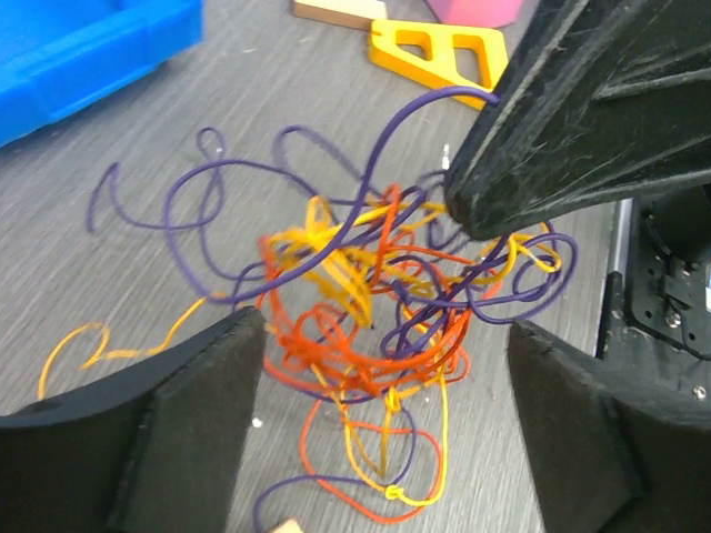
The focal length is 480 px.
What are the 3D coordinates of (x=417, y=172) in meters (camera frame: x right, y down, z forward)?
(0.046, -0.069, 0.353)

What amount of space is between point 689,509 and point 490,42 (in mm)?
438

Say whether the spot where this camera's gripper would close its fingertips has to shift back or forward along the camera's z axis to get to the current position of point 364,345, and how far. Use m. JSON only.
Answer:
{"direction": "forward", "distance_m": 0.136}

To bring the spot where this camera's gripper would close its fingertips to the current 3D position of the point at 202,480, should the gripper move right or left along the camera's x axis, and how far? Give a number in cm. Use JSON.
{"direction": "left", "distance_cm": 4.1}

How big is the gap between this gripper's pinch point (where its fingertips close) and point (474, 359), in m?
0.169

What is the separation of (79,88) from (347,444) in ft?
0.795

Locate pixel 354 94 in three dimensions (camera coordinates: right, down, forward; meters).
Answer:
(0.000, -0.132, 0.371)

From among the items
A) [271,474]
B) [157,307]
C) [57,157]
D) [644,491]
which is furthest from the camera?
[57,157]

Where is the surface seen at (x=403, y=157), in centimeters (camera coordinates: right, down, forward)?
(3.7, -8.2, 35.7)

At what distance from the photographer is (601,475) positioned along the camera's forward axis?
7.9 cm

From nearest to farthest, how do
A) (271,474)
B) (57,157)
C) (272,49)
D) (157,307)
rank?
1. (271,474)
2. (157,307)
3. (57,157)
4. (272,49)

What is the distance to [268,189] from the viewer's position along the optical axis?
0.315 metres

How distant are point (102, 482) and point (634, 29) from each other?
114 millimetres

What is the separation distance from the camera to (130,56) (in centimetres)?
28.6

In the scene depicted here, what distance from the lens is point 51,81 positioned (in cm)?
25.6

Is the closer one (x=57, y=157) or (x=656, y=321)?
(x=57, y=157)

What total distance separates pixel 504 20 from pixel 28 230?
0.432 m

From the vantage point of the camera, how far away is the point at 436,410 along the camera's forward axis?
10.97 inches

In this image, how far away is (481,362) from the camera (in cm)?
29.9

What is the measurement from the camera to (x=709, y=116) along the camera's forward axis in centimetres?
10.2

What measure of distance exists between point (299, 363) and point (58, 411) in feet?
0.653

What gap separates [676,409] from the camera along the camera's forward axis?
0.072 meters

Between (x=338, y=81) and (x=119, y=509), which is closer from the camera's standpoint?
(x=119, y=509)

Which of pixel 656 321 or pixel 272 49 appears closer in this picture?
pixel 656 321

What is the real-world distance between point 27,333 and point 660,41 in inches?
11.01

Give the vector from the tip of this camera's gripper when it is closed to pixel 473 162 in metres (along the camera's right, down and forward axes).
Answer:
(0.015, -0.040, -0.053)

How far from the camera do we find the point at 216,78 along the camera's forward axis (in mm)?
344
